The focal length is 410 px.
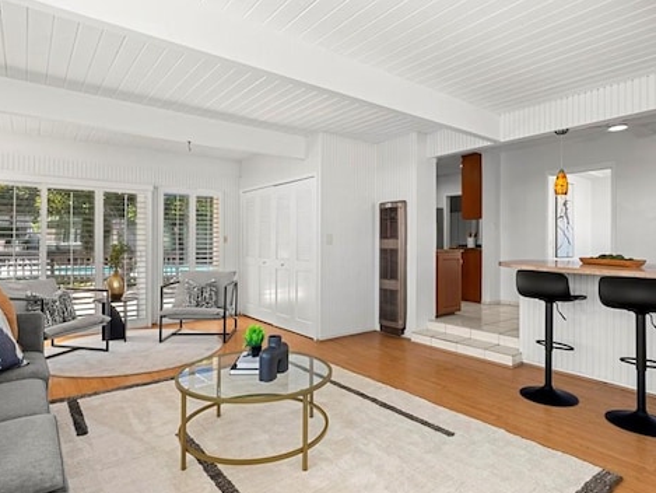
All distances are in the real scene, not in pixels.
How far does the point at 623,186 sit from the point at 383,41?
14.7 feet

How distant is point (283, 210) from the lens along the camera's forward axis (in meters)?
5.88

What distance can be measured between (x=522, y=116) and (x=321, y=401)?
132 inches

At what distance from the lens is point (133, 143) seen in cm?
569

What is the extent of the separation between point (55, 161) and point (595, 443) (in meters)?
6.39

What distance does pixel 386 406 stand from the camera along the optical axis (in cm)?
306

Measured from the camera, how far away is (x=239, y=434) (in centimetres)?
263

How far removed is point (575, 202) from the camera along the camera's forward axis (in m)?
7.14

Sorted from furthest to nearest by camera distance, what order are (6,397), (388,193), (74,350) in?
1. (388,193)
2. (74,350)
3. (6,397)

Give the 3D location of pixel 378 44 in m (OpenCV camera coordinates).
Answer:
(0.34, -1.38, 2.80)

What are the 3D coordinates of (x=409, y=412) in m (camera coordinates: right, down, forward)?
(0.58, 1.18, 2.97)

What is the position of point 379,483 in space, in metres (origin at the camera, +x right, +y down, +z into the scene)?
(0.26, 1.20, 2.11)

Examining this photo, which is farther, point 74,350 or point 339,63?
point 74,350

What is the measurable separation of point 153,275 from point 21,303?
6.63ft

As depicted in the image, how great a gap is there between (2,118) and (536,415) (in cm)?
585

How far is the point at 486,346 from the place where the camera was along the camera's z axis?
4425mm

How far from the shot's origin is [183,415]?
2.35 m

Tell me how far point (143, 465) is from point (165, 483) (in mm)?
252

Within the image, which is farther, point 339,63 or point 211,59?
point 339,63

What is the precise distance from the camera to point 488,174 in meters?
6.77

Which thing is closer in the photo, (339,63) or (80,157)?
(339,63)

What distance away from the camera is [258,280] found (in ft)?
21.2

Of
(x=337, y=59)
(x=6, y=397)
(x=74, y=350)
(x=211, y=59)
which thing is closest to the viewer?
(x=6, y=397)
